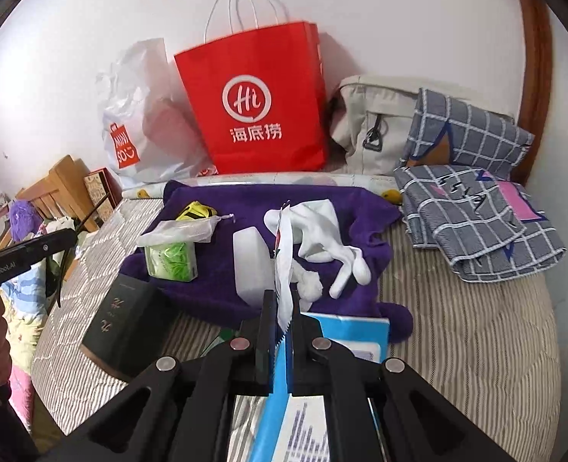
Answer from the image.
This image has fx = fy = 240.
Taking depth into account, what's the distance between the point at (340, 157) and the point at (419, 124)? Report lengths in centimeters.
It comes to 18.5 cm.
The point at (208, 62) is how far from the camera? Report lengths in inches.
It's 11.9 in away.
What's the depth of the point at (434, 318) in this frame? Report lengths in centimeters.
I'd estimate 21.6 cm.
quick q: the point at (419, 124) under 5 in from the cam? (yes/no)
no
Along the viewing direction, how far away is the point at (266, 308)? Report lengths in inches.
Maybe 4.0 in.
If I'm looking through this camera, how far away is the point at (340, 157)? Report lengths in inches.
Roughly 17.2 in.
